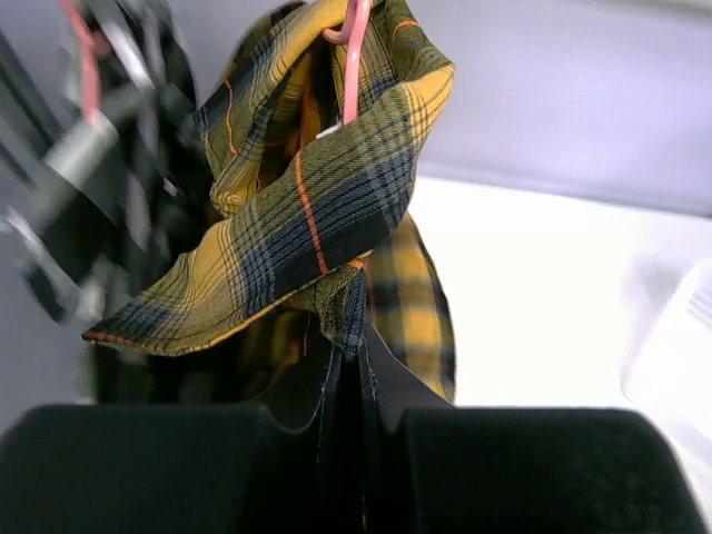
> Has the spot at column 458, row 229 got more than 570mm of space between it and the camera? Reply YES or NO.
YES
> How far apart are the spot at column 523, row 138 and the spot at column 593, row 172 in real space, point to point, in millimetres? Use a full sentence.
The actual distance between the spot at column 523, row 138 and the spot at column 593, row 172 is close to 169mm.
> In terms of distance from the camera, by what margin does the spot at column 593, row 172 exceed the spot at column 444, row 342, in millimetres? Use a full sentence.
With the spot at column 444, row 342 set to zero depth, the spot at column 593, row 172 sits at 154mm.
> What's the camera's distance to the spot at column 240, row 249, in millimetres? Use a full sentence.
In camera coordinates, the spot at column 240, row 249 has a depth of 129mm.
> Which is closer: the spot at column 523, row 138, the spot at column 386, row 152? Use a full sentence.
In the comparison between the spot at column 523, row 138 and the spot at column 386, row 152, the closer to the camera is the spot at column 386, row 152.
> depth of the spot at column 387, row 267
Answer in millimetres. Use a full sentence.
The spot at column 387, row 267 lies at roughly 625mm from the camera.
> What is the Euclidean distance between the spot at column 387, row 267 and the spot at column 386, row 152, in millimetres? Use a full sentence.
The 3D distance between the spot at column 387, row 267 and the spot at column 386, row 152 comes to 512mm.
